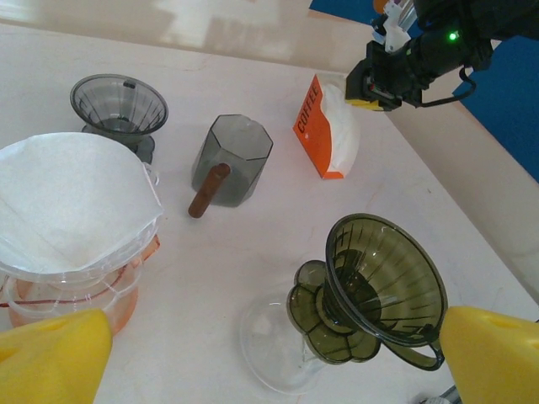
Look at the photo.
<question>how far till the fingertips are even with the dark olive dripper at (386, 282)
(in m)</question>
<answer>0.161 metres more.</answer>
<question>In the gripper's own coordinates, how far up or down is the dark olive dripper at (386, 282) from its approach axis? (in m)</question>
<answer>The gripper should go 0.117 metres down.</answer>
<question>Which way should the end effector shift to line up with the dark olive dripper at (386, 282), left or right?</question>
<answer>For the dark olive dripper at (386, 282), it's right.</answer>
